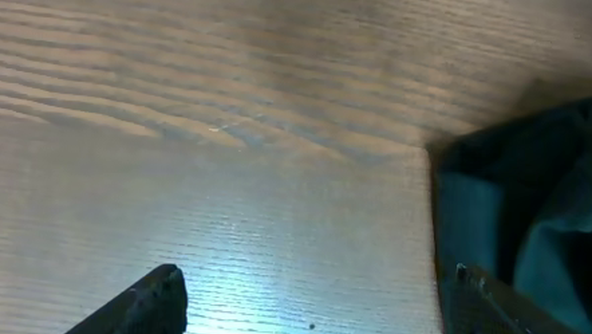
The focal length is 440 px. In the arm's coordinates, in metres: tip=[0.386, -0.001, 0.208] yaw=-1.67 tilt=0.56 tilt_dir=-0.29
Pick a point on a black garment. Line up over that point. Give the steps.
Black garment: pixel (576, 207)
Where the gripper would land: (280, 207)
Error right in the picture ≈ 0.172 m
Error up in the picture ≈ 0.005 m
Picture right, in the arm's axes = (cos(yaw), sin(yaw)) = (cos(-1.67), sin(-1.67)) = (-0.099, -0.995)
Picture up, in the arm's axes = (-sin(yaw), cos(yaw)) = (0.995, -0.099)
Move = error right × picture right + error up × picture up = 0.172 × (-0.099, -0.995) + 0.005 × (0.995, -0.099) = (-0.012, -0.172) m
Target = tip + move = (0.386, -0.001) + (-0.012, -0.172) = (0.374, -0.173) m
Distance to move = √((-0.012)² + (-0.172)²) = 0.172 m
Lined up before moving (within 0.02 m)? 0.172 ≥ 0.02, so no
